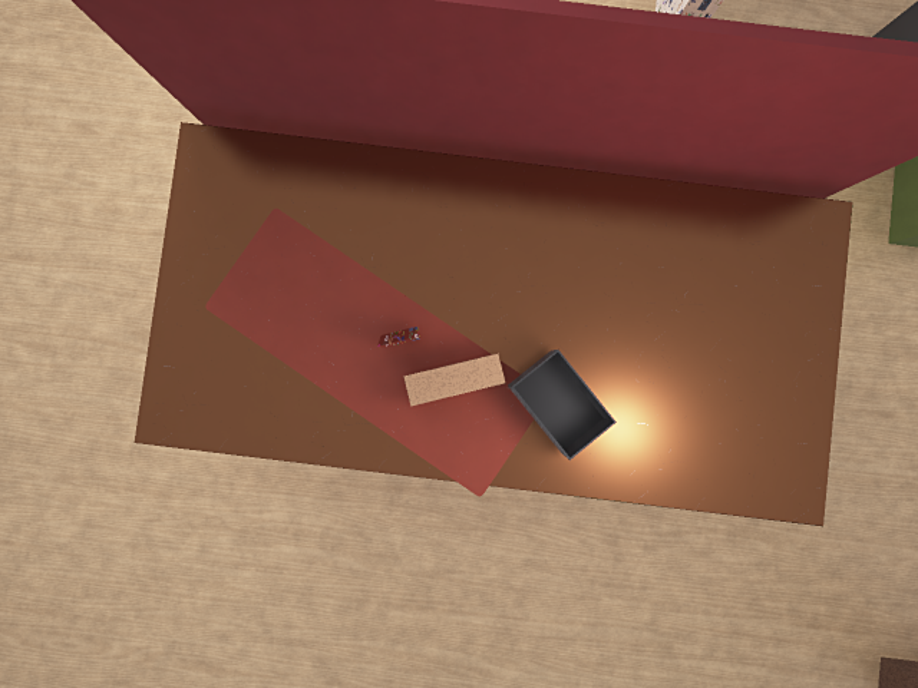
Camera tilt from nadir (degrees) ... 2
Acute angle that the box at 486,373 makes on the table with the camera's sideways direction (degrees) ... 14
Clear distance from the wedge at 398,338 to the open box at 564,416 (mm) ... 203
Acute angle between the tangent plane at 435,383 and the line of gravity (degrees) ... 90
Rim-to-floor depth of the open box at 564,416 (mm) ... 73
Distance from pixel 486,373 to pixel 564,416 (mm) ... 194
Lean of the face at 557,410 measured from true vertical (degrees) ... 90
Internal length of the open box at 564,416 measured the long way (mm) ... 171
